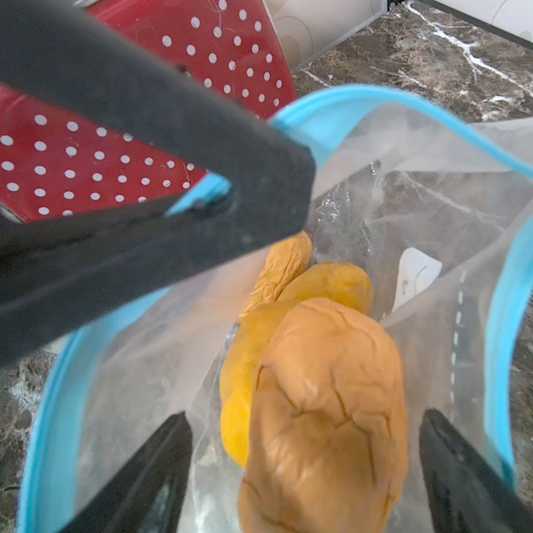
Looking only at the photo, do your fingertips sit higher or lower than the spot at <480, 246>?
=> The fingertips are lower in the photo.
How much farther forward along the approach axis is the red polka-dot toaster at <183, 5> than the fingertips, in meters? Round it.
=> 0.20m along the approach axis.
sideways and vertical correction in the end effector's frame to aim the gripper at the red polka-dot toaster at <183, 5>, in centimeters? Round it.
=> The gripper should go 8cm to the left and 12cm up.
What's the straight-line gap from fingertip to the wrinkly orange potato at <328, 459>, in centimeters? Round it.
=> My estimate: 1cm.
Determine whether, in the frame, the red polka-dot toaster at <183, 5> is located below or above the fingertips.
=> In the frame, the red polka-dot toaster at <183, 5> is above the fingertips.
